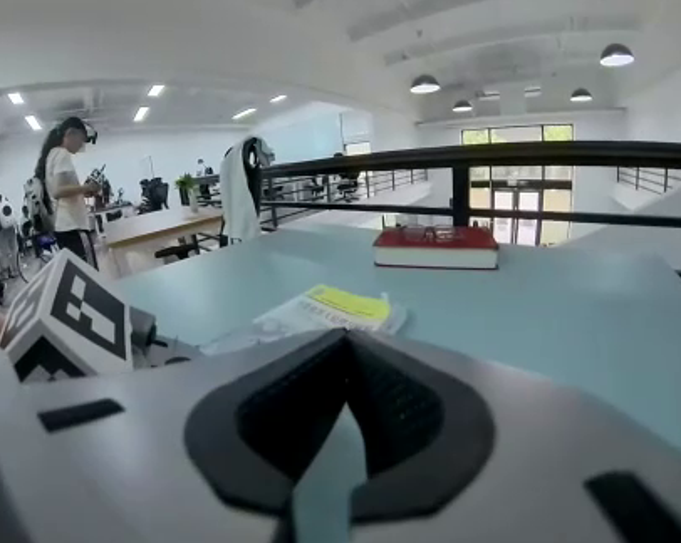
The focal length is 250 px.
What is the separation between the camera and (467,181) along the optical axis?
2.583 ft

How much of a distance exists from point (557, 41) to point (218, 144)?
7797 mm

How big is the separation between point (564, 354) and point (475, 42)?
565.7 cm

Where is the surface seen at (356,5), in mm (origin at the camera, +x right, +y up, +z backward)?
(205, 4191, -2662)

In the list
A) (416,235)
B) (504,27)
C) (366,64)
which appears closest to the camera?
(416,235)

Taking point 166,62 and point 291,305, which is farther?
point 166,62

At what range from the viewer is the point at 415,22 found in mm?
2948

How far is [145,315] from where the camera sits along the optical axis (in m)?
0.18

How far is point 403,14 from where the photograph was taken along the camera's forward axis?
277.8 cm

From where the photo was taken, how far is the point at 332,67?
3.70m

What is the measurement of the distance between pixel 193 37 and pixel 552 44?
6.29 m

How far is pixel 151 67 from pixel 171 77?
289 millimetres

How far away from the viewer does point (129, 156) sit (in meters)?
4.21

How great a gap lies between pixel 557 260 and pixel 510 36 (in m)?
5.38

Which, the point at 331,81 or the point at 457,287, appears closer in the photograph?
the point at 457,287

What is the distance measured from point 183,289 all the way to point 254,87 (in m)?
3.88

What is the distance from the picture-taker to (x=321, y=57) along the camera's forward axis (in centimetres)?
347.1

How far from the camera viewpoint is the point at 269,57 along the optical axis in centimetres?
292.7

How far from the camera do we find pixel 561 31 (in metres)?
2.21

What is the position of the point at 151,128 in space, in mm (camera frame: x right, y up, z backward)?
(-4278, 2919, -4317)

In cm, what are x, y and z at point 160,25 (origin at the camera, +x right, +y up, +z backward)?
(-234.2, 283.4, -182.0)

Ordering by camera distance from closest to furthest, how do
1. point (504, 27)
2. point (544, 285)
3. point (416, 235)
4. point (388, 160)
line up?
point (544, 285)
point (416, 235)
point (388, 160)
point (504, 27)

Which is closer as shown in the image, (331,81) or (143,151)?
(331,81)
